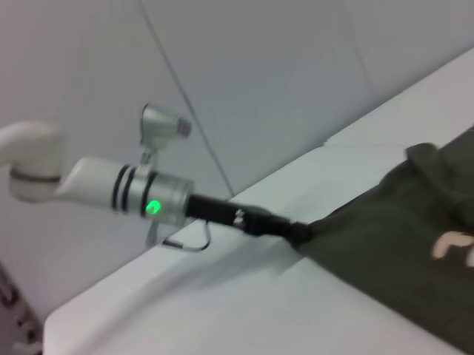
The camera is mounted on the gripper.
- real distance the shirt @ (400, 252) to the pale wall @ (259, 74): 21.4 in
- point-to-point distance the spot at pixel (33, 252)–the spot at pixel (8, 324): 70.4 in
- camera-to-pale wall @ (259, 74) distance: 35.0 in
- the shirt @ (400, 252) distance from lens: 17.3 in
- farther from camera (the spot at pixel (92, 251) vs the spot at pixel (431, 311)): The spot at pixel (92, 251)
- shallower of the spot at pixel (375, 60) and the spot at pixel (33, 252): The spot at pixel (33, 252)
